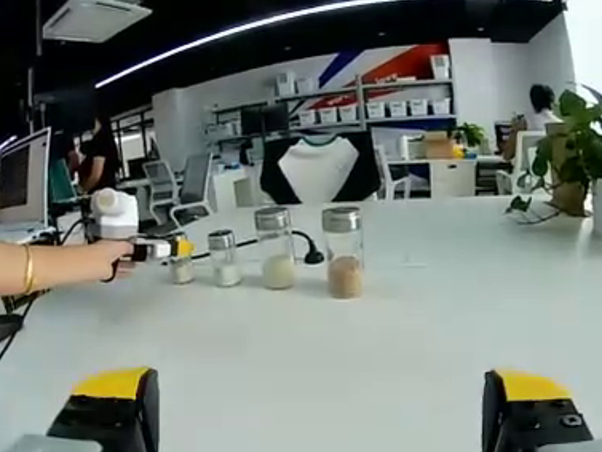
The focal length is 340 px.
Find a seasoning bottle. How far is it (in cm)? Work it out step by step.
Position in the image: (272, 222)
Edges: (271, 209), (281, 288)
Size in pixels = √((281 − 271)² + (288 − 209)²) = 80 px
Actual size ≈ 12.3 cm
Depth = focal length × actual size ÷ size in pixels = 340 × 12.3 ÷ 80 = 52.3 cm
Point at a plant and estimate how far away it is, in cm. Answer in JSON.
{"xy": [468, 134], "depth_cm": 288.1}
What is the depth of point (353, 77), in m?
4.950
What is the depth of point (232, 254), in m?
0.534
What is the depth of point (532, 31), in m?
3.560
